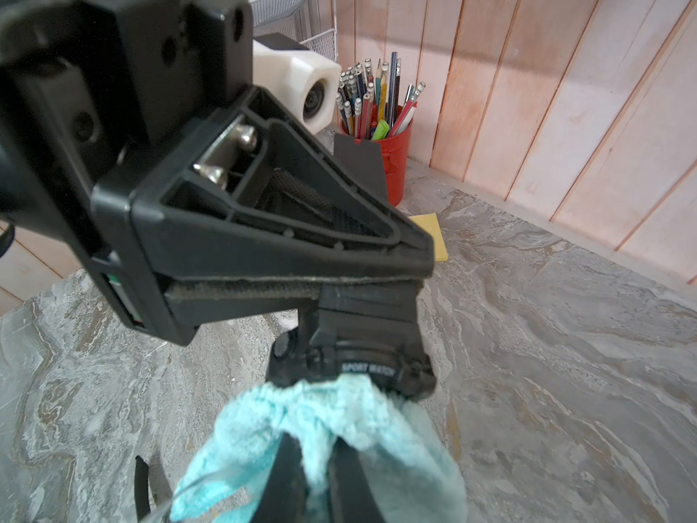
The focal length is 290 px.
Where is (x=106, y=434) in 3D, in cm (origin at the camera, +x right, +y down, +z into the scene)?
(-25.8, 17.3, 28.6)

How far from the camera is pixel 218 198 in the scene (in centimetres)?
7.2

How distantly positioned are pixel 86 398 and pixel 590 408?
522mm

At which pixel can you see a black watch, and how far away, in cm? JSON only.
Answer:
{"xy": [350, 358], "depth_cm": 8.2}

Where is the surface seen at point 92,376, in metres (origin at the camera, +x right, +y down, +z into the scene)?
(-0.312, 0.131, 0.324)

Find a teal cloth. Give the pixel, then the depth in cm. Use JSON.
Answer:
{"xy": [324, 412], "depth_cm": 7.3}

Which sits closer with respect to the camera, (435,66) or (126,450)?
(126,450)

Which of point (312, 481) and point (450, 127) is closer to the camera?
point (312, 481)

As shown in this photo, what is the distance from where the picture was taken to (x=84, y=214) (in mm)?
70

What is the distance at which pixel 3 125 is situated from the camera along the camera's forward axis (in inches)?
1.96

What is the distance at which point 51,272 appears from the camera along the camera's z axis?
45.6 centimetres

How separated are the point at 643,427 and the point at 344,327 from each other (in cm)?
33.9

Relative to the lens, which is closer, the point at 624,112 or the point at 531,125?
the point at 624,112

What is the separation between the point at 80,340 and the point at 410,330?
18.32 inches

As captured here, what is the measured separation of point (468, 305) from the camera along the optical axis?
14.12 inches

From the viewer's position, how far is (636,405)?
0.955 ft

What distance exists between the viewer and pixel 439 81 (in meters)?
0.470

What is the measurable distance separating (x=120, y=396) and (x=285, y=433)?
357mm

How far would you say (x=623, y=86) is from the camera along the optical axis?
0.338 m
